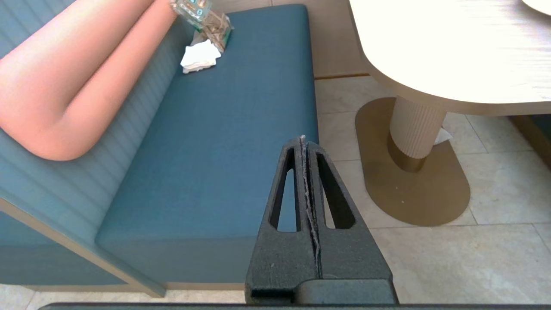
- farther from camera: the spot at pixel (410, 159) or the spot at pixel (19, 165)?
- The more distant is the spot at pixel (410, 159).
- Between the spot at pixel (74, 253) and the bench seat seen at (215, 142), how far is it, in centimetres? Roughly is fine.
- It's about 42cm.
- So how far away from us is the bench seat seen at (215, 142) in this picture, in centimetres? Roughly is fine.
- About 73cm from the camera.
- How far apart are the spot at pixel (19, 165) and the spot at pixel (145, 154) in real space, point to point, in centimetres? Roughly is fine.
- About 29cm apart.
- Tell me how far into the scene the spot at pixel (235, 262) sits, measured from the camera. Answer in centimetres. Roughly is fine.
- Roughly 67cm.
